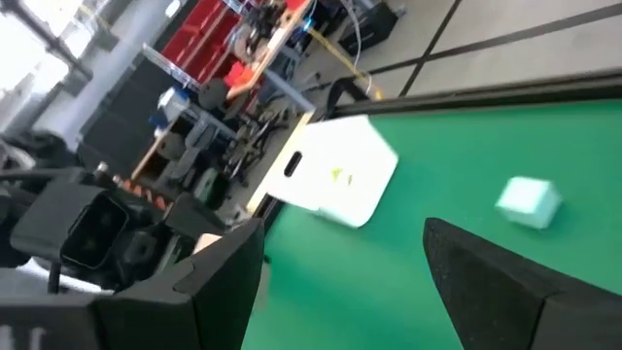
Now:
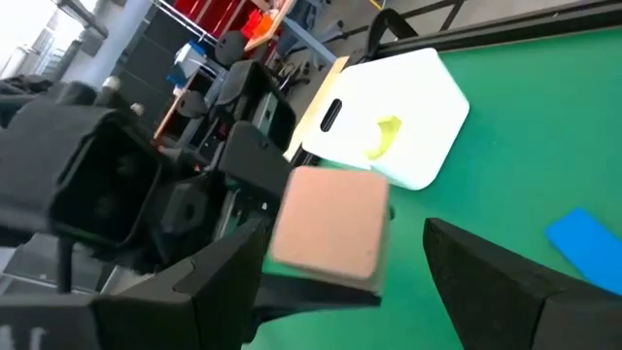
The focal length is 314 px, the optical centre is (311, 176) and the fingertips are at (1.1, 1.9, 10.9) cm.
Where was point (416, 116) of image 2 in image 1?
[357, 167]
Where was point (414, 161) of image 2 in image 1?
[354, 202]
